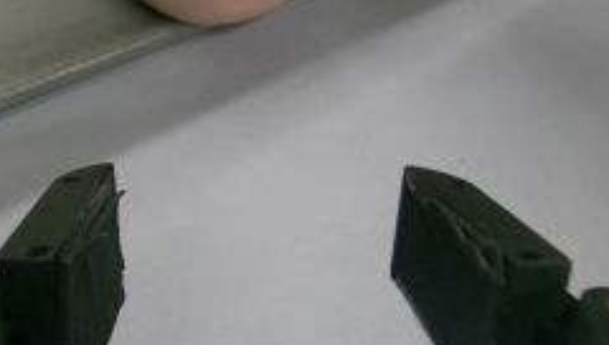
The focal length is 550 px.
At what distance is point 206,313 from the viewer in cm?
19.9

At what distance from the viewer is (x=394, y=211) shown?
26.3cm

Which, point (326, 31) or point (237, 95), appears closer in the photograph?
point (237, 95)

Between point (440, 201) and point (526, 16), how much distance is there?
36.2cm

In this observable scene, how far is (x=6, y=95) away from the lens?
21.8cm

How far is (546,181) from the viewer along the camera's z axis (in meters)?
0.315

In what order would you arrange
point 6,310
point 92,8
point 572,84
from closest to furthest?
1. point 6,310
2. point 92,8
3. point 572,84

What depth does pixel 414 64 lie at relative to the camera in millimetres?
338

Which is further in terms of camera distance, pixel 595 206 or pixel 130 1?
pixel 595 206

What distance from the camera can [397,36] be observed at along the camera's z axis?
349 millimetres

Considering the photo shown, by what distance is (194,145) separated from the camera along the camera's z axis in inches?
9.63

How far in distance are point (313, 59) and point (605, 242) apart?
177 mm

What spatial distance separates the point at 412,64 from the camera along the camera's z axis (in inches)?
13.26

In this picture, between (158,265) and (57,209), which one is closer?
(57,209)

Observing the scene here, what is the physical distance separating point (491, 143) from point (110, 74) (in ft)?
0.668

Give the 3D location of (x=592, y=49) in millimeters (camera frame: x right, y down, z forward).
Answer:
(196, -84, 420)

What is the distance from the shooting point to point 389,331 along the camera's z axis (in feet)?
0.734

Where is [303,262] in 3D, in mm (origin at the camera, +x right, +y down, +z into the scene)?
(-1, 37, 228)

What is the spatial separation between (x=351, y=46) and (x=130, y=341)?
212mm

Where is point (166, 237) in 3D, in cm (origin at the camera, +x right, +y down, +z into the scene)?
(-5.5, 2.6, 21.2)

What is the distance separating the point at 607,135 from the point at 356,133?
6.75 inches

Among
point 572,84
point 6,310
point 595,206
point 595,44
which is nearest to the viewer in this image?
point 6,310
